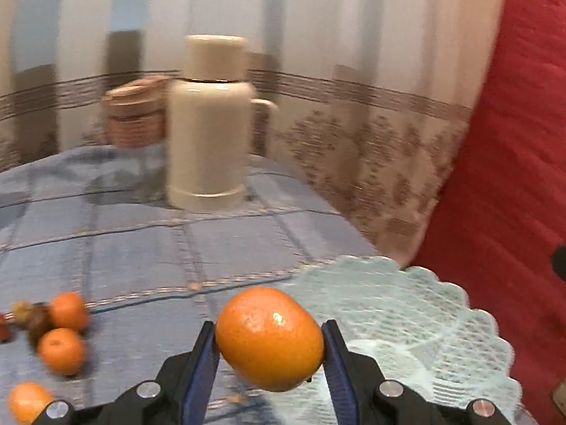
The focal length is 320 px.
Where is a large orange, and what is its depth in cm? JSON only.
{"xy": [271, 341], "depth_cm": 9.5}
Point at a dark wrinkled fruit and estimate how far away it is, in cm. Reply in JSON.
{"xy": [40, 322], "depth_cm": 21.1}
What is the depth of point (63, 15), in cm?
35.6
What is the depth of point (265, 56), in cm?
58.8
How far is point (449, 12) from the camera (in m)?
0.606
